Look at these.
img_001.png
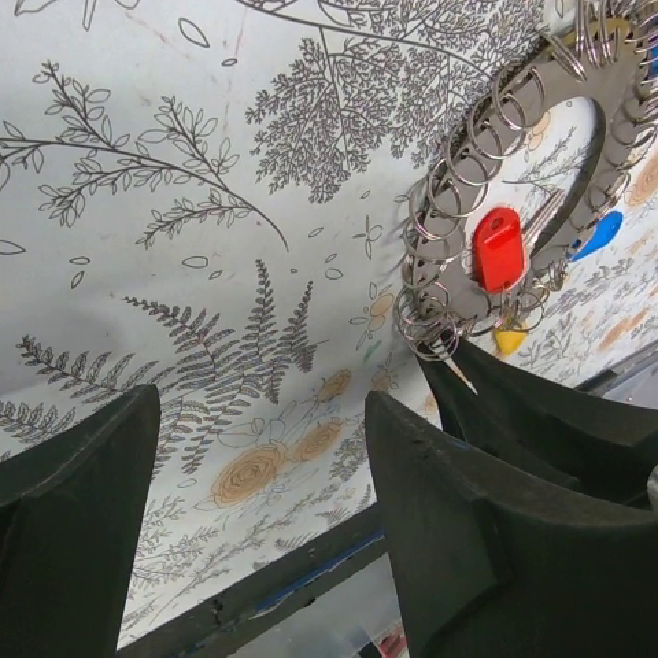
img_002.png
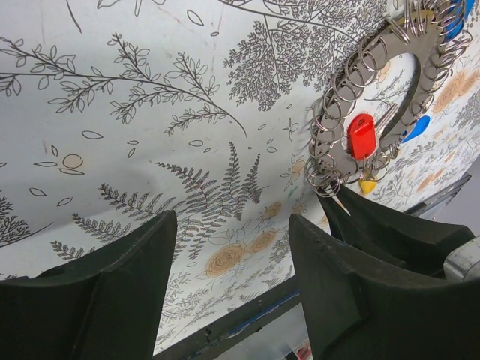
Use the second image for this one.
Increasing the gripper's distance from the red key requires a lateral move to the left.
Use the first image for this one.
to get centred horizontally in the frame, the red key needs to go left.
